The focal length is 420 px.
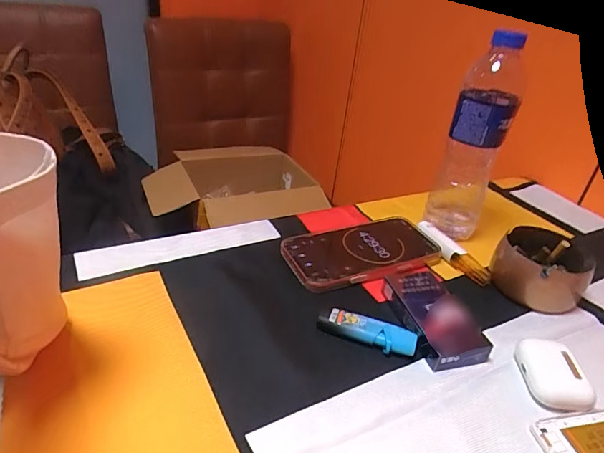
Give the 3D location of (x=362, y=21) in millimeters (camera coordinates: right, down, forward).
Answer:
(148, -502, 1043)

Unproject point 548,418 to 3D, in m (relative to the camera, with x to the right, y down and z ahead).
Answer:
(0.179, 0.140, 0.310)

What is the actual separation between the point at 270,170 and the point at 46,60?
2.068ft

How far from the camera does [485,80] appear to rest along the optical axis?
43.6 cm

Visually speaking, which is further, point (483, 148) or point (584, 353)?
point (483, 148)

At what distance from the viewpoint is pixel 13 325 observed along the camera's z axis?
0.841 feet

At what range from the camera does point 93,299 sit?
36.7 centimetres

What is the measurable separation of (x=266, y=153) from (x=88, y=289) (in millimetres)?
825

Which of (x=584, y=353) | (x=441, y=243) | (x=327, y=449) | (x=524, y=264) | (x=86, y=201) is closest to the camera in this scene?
(x=327, y=449)

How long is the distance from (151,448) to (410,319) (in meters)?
0.223

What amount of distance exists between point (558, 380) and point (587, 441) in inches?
1.73

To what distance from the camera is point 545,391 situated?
325mm

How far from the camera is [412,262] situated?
1.448 ft

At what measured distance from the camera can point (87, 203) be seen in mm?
1068

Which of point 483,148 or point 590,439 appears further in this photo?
point 483,148

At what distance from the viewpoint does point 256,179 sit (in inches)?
45.60

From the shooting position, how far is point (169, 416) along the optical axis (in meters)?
0.284

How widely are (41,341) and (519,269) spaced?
41.7cm

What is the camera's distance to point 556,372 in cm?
33.0

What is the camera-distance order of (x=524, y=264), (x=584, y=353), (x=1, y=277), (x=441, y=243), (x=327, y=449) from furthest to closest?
(x=441, y=243)
(x=524, y=264)
(x=584, y=353)
(x=327, y=449)
(x=1, y=277)

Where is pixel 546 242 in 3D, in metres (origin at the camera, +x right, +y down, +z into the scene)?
(0.261, 0.017, 0.455)

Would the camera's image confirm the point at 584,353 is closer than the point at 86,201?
Yes

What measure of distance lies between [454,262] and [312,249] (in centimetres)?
15.8
